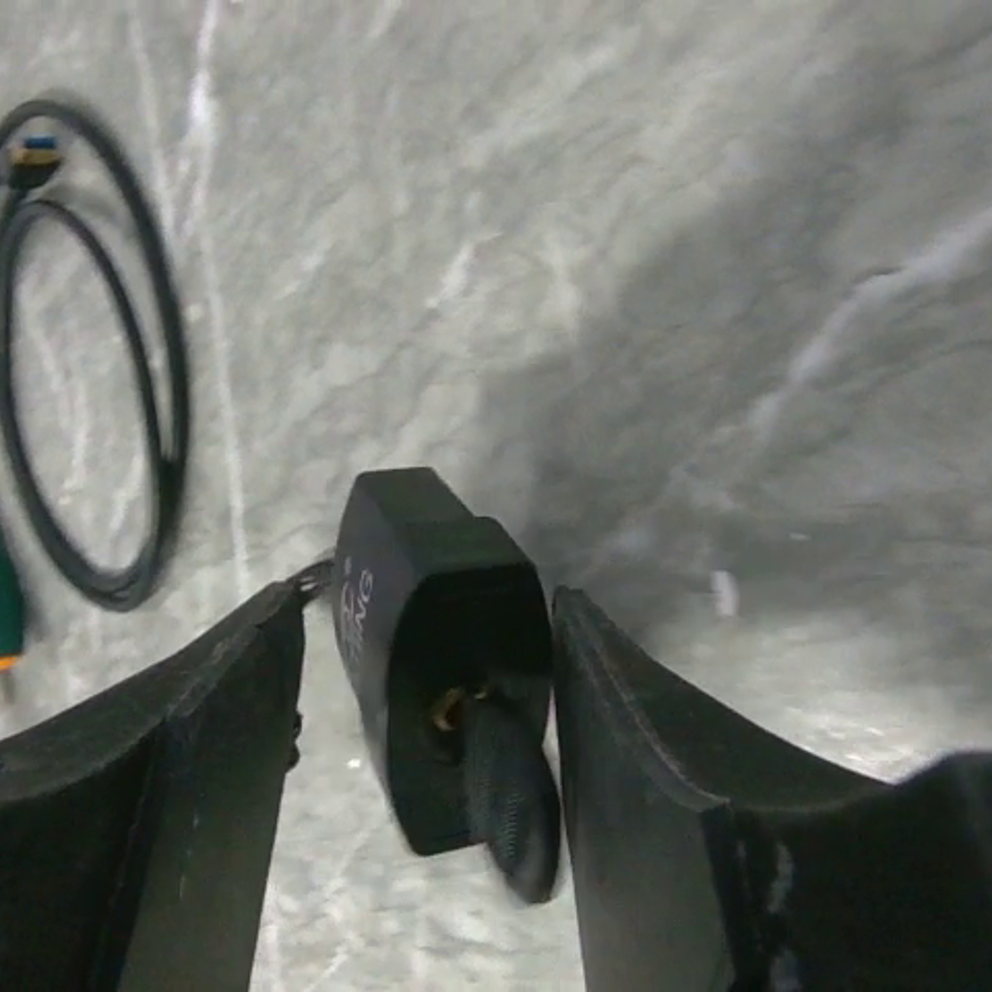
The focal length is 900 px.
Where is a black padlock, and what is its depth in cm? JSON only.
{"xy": [439, 594], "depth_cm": 13.9}
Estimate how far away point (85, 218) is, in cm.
29.5
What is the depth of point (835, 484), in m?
0.141
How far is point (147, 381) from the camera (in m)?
0.271
